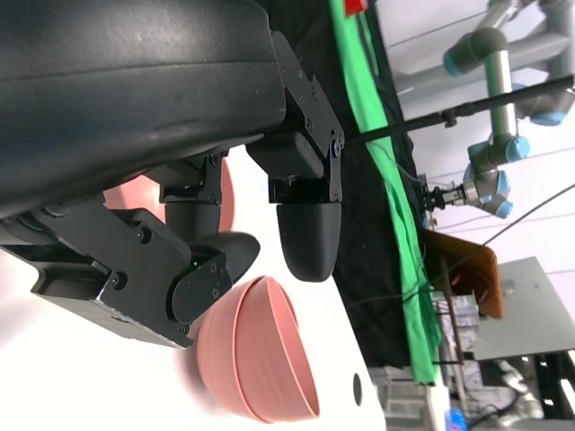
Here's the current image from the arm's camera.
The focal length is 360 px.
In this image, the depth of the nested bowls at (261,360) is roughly 24.5 centimeters.
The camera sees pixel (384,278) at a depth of 96.2 centimeters.
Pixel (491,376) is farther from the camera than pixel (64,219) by 304.8 centimeters.
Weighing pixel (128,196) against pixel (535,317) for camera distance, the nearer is pixel (128,196).
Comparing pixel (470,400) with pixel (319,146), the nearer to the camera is pixel (319,146).
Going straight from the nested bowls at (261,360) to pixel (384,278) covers 77.1 centimeters.
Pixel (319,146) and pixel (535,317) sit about 162.8 centimeters from each other.
